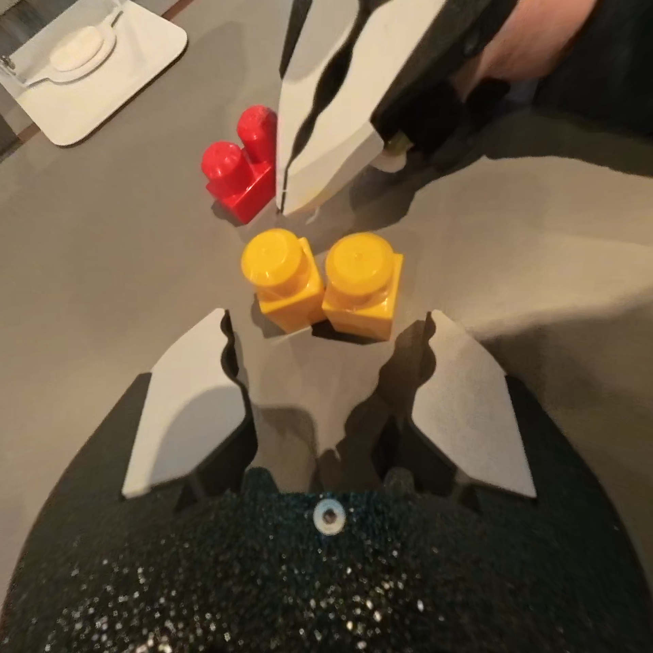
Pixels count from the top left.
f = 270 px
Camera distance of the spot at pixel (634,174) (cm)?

15.1 cm, roughly.

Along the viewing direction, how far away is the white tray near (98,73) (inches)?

The camera is 10.9 in from the white tray near (98,73).

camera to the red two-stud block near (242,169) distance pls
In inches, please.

Roughly 6.5 in from the viewpoint.

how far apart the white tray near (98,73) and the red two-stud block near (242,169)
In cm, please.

Estimated: 26.7 cm.

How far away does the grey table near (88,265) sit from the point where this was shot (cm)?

Roughly 21.1 cm.

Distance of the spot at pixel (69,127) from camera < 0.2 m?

No

